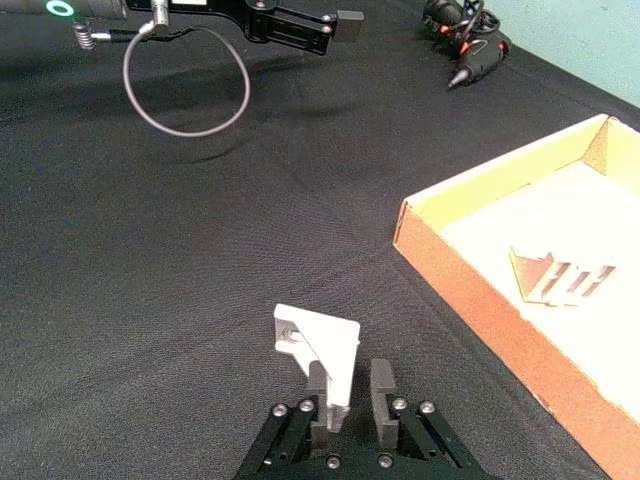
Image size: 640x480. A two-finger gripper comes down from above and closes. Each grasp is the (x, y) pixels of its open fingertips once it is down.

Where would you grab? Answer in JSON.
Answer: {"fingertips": [[491, 269], [625, 308]]}

